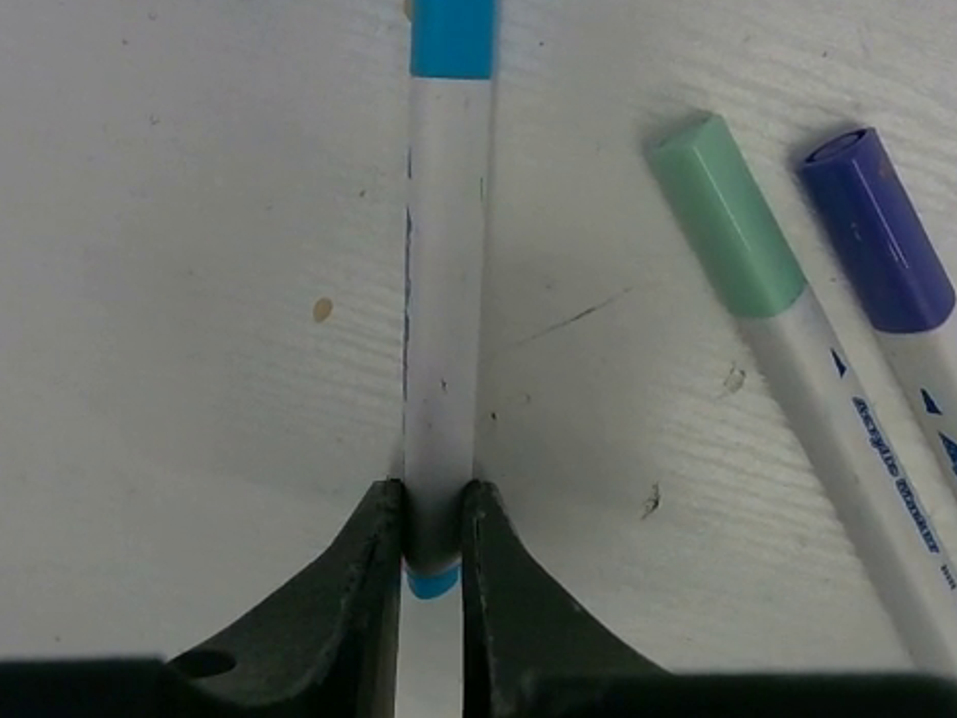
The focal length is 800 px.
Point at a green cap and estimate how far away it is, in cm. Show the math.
Location: (710, 187)
Edge pixels: (680, 131), (775, 314)
Size in the image = √((775 - 680)² + (314 - 131)²) = 206 px
Real size ≈ 3.1 cm
Distance = focal length × real size / size in the image = 800 × 3.1 / 206 = 12.0 cm
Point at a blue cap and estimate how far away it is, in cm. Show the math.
Location: (851, 181)
Edge pixels: (831, 139), (924, 331)
Size in the image = √((924 - 831)² + (331 - 139)²) = 213 px
Real size ≈ 3.2 cm
Distance = focal length × real size / size in the image = 800 × 3.2 / 213 = 12.0 cm
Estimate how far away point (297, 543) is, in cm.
15.9
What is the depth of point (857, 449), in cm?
12.8
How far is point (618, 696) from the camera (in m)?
0.033
